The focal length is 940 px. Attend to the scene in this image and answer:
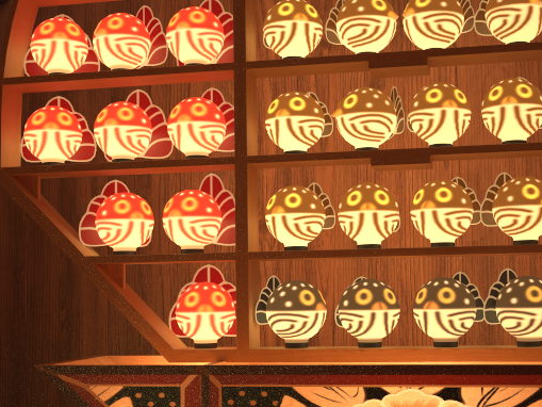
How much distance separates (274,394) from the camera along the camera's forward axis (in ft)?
6.46

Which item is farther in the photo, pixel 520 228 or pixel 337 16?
pixel 337 16

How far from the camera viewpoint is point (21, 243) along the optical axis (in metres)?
2.95

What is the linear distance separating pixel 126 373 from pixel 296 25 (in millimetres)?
866

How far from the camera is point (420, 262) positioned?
8.75 feet

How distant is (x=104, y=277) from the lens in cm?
221

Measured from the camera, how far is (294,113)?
7.00ft

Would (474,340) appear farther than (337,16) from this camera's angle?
Yes

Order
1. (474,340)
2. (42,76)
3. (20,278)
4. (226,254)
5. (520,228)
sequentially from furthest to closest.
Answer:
(20,278), (474,340), (42,76), (226,254), (520,228)

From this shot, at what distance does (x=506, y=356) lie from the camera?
199cm

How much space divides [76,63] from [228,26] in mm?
385

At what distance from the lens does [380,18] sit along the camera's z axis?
6.96ft

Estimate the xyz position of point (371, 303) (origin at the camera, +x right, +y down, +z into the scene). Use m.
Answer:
(0.22, 0.22, 2.05)

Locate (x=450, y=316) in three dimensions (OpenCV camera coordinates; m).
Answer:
(0.39, 0.24, 2.02)

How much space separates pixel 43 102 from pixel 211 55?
929 millimetres

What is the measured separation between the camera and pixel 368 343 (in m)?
2.09

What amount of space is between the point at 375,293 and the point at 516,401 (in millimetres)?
386

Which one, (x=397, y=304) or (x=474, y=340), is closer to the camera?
(x=397, y=304)

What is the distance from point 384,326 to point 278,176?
832 millimetres

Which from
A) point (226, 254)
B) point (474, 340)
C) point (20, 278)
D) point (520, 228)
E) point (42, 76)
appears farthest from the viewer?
point (20, 278)

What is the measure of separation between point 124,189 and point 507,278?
3.13ft

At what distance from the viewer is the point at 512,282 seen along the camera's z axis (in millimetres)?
2030

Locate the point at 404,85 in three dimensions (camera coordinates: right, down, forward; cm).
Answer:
(39, -34, 273)
